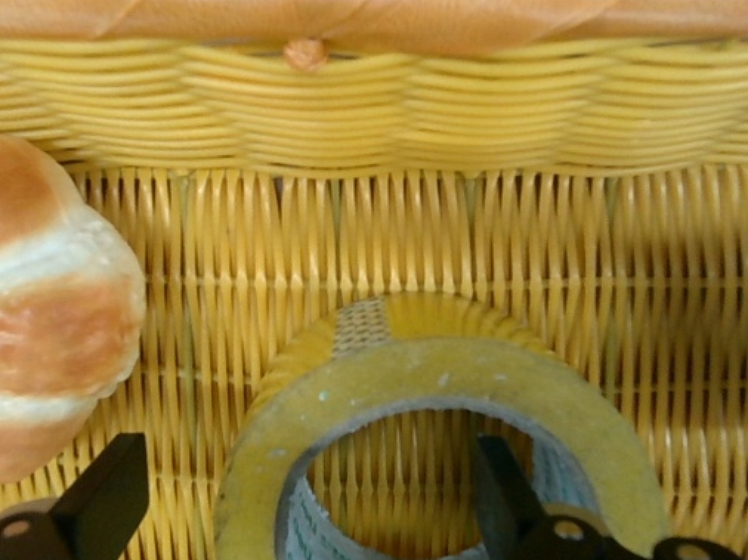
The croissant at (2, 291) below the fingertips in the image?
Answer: no
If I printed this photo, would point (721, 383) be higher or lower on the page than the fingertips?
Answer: higher
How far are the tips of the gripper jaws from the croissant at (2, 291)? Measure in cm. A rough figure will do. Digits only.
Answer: 9
